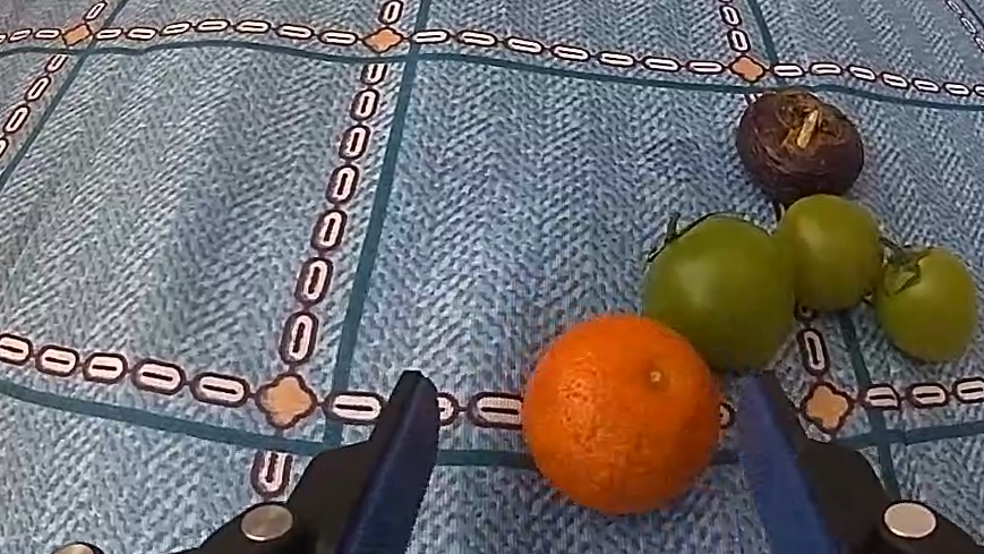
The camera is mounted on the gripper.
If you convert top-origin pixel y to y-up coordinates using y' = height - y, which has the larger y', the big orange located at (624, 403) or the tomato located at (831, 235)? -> the tomato
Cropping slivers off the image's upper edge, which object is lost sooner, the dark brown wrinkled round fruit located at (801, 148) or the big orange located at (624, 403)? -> the dark brown wrinkled round fruit
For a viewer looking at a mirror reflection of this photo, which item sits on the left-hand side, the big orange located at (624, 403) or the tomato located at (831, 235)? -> the tomato
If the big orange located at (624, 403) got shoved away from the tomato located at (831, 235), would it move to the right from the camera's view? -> no
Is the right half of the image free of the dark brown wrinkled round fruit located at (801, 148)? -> no
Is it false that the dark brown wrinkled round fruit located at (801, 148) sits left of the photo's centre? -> yes
